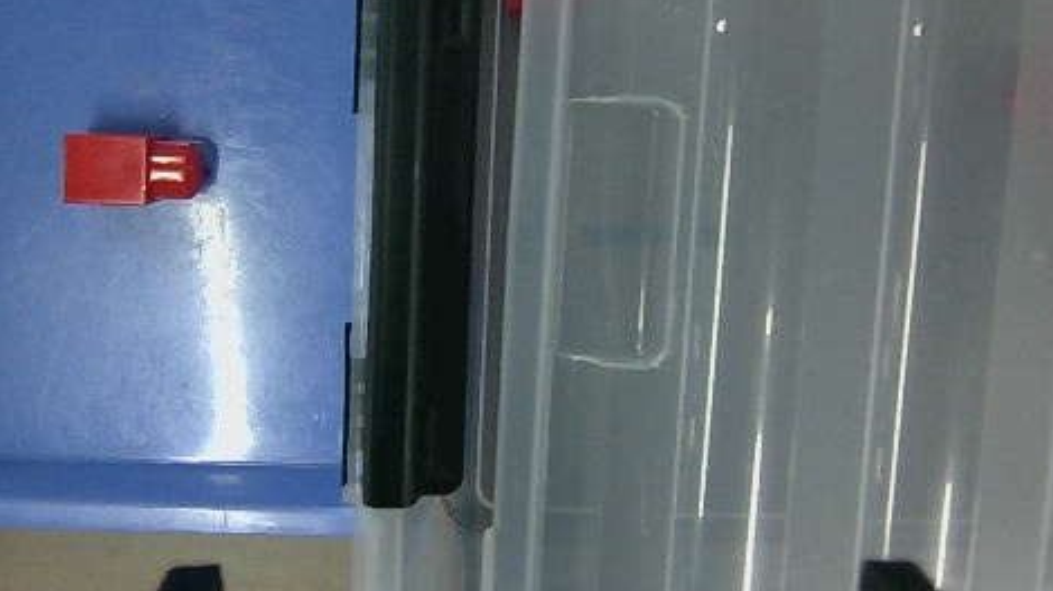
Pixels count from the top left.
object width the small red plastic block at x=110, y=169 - 1.2 inches
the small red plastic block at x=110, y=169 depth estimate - 17.9 inches
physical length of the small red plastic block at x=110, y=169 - 2.3 inches
